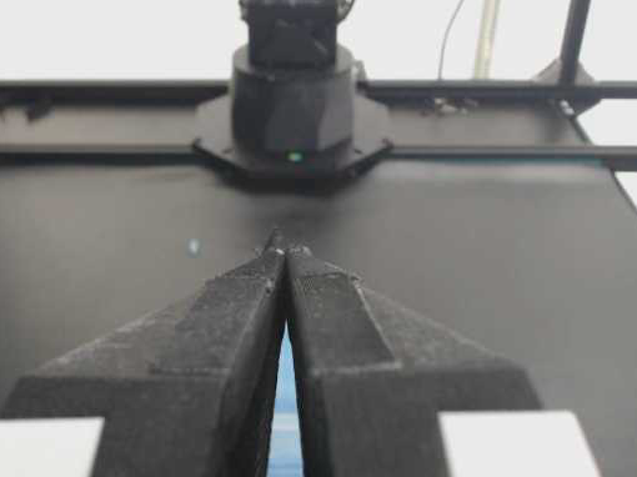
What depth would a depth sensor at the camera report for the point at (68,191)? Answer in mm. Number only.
788

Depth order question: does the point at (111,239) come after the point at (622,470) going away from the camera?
Yes

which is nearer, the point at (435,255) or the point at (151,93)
point at (435,255)

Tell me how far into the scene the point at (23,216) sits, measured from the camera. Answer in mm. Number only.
744

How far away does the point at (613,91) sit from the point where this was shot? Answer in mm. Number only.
1048

